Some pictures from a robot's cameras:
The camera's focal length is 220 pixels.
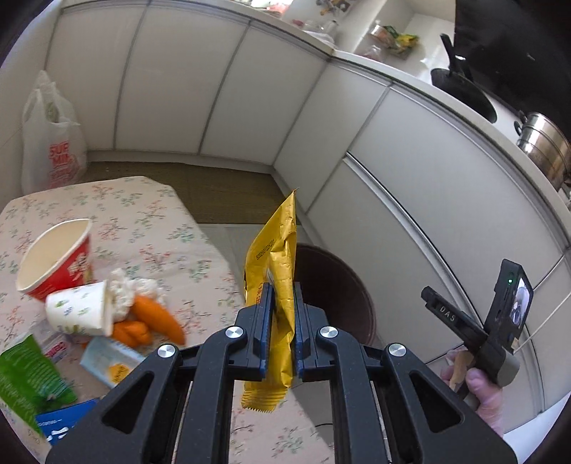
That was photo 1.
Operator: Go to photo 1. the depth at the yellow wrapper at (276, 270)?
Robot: It's about 4.5 inches away.
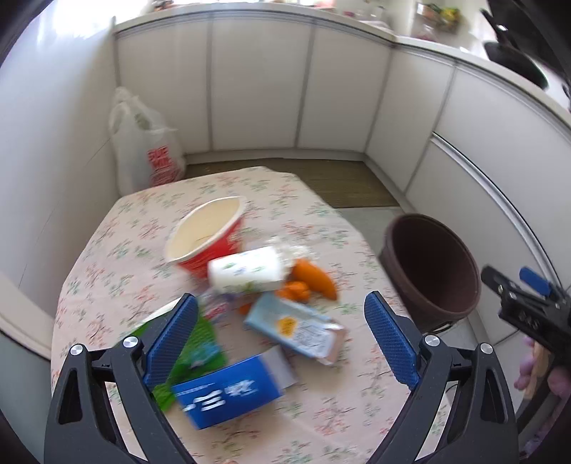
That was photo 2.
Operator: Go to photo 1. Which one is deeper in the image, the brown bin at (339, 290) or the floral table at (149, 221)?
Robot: That would be the brown bin.
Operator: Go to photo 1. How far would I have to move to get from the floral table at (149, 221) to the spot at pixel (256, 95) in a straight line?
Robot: approx 29.5 inches
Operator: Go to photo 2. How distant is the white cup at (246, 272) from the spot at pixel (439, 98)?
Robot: roughly 35.3 inches
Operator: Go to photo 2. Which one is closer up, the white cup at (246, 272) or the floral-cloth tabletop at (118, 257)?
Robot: The white cup, it seems.
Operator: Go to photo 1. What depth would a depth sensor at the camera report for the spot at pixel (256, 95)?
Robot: 31.9 inches or so.
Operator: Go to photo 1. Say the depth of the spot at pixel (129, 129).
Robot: The depth is 26.3 inches.
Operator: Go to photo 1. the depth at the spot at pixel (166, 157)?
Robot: About 34.6 inches from the camera.
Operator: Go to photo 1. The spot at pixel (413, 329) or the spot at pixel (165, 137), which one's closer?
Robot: It looks like the spot at pixel (413, 329) is nearer.
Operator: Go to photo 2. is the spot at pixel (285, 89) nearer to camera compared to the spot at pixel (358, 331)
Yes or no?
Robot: no
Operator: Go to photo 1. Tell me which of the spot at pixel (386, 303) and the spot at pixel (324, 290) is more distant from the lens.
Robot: I'd go with the spot at pixel (386, 303).
